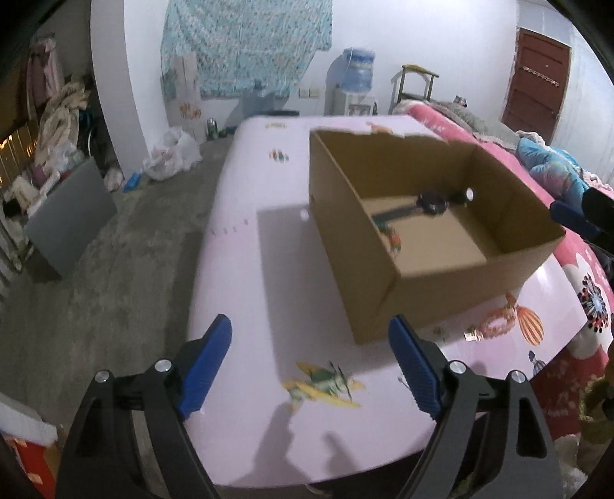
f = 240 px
How far does the camera sit from the open cardboard box located at (453,291)? Use a full sentence. -> The picture puts the open cardboard box located at (453,291) at a depth of 15.1 cm.
Give an estimate of the distance between the worktop located at (238,276) and the open cardboard box located at (453,291). Use a full sentence. -> The estimated distance from the open cardboard box located at (453,291) to the worktop located at (238,276) is 20.5 cm.
Work out how far point (316,145) is from the camera's viewpoint. Tell me briefly. -> Point (316,145) sits 23.3 cm from the camera.
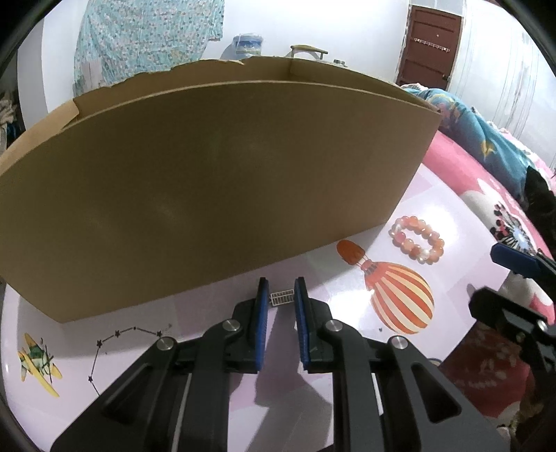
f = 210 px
How far does the camera sit from the lilac table located at (434,195)? Use a full sentence. -> The picture puts the lilac table located at (434,195) at a depth of 20.2 cm.
Give an estimate of the distance between the cardboard box located at (209,191) and the lilac table located at (434,195). Use a full sentence. -> The estimated distance from the lilac table located at (434,195) to the cardboard box located at (209,191) is 25.0 cm.
Work out how far the cardboard box located at (209,191) is from the camera's viewpoint. Use a full sentence. -> The cardboard box located at (209,191) sits 7.4 cm from the camera.
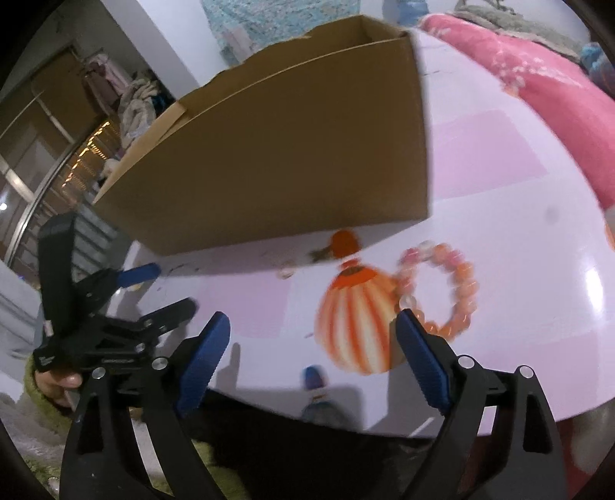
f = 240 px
How far does the camera sit from point (216,247)? Tell me briefly. -> The picture puts point (216,247) at a depth of 19.6 cm.
Give an estimate of the distance between point (203,379) and the pale pink table located at (518,250). Use a full sentence. -> The estimated distance from the pale pink table located at (518,250) to point (203,379) is 16.2 cm.
Work out how far point (321,78) is from the camera's viewpoint. Tell me briefly. -> Point (321,78) sits 6.1 cm from the camera.
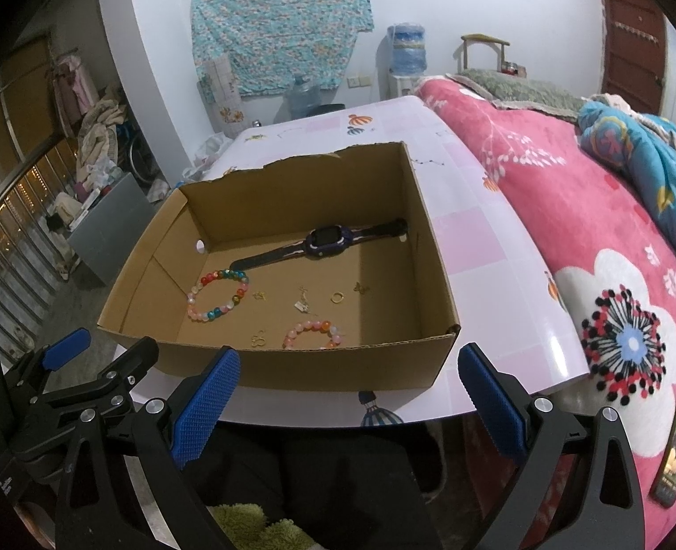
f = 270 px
How far does the camera sit from the dark smartwatch located at (327,240)? Use a full sentence. -> The picture puts the dark smartwatch located at (327,240) at a depth of 32.3 cm.
Give an estimate of the distance between the dark smartwatch located at (327,240) and point (502,333). Use a full sentence. -> The estimated distance from point (502,333) to the dark smartwatch located at (327,240) is 21.7 cm.
Work out how far the open cardboard box located at (298,368) is from the camera's viewpoint. Use a full sentence. -> The open cardboard box located at (298,368) sits 17.2 cm from the camera.
